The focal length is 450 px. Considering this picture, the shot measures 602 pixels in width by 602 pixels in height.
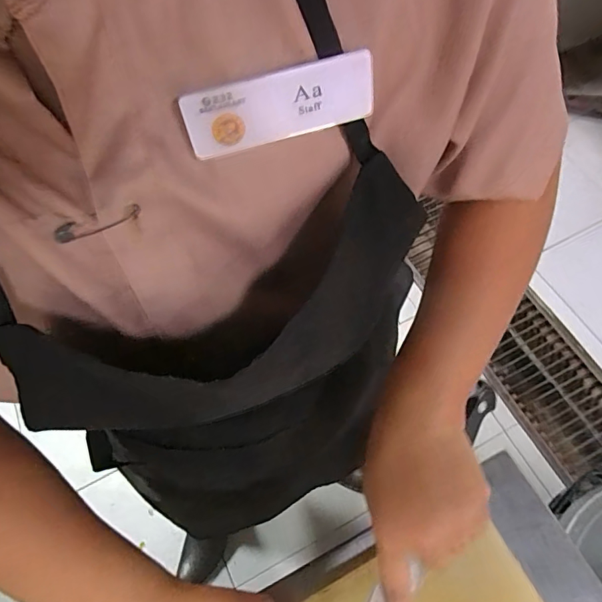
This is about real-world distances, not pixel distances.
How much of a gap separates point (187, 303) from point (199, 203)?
4.7 cm

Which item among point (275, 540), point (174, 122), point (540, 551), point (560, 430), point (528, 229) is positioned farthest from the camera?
point (560, 430)

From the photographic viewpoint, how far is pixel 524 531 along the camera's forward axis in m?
0.388

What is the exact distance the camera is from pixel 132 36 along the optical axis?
160 millimetres

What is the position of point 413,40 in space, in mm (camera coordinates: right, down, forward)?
(46, -107, 187)

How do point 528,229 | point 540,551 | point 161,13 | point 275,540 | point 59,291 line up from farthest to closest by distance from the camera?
point 275,540
point 540,551
point 528,229
point 59,291
point 161,13

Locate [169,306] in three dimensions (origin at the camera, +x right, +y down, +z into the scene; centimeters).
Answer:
(-6.0, 0.2, 20.7)

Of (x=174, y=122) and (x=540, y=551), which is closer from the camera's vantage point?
(x=174, y=122)

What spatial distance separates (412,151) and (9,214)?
0.596ft

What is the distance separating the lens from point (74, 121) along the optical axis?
6.65 inches

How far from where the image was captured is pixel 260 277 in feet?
0.764

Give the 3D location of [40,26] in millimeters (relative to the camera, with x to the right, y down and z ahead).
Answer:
(-83, -88, 145)

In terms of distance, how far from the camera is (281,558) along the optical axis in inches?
45.01

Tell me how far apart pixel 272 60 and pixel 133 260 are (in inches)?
3.86

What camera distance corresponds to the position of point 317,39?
0.171m

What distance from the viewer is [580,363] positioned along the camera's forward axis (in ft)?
4.586

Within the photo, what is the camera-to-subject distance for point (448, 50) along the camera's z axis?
192 mm

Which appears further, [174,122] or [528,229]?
[528,229]

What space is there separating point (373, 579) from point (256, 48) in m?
0.384

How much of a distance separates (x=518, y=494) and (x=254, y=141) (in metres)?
0.386

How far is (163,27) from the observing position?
15.9 cm

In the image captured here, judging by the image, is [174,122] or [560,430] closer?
[174,122]

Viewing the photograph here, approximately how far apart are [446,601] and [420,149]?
0.341 m
